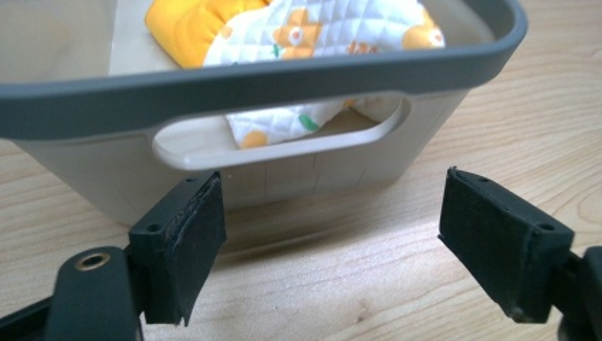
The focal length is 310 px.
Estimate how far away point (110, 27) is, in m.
0.219
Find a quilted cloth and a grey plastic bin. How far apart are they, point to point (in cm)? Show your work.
Quilted cloth: pixel (212, 31), depth ≈ 18.1 cm
Grey plastic bin: pixel (88, 124), depth ≈ 7.7 cm
Gap in the image plane ≈ 7.0 cm
Depth gap = 18.1 - 7.7 = 10.4 cm
Straight-line distance = √(gap in the image plane² + depth gap²) = √(7.0² + 10.4²) = 12.5 cm
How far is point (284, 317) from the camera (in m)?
0.130
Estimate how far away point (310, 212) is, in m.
0.160
